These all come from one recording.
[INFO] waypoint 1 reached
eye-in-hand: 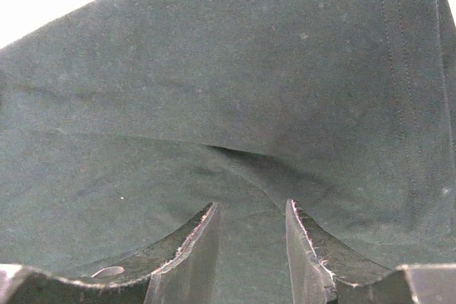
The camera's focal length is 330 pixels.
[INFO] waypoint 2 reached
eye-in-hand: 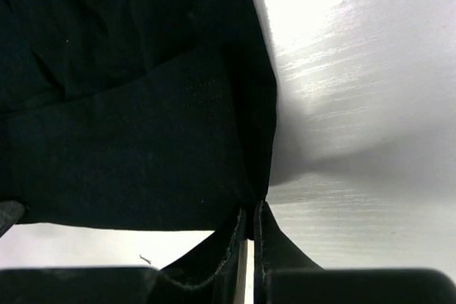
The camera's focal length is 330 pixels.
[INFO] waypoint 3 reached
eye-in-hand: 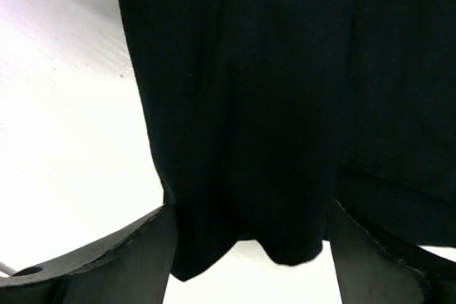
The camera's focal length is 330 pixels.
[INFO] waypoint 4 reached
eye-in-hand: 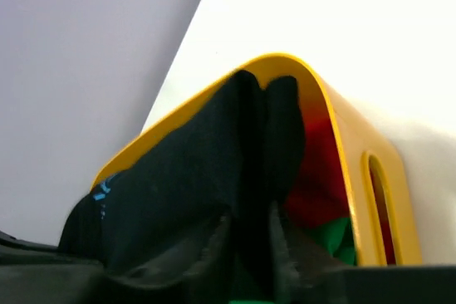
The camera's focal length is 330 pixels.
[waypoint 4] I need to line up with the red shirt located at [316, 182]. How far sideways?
Right: 4.0 centimeters.
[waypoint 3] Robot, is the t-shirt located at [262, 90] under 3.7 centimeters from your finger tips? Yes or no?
No.
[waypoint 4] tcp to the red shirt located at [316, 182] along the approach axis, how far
Around 4.9 centimeters.
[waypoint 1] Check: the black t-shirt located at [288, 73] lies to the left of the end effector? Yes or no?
No.
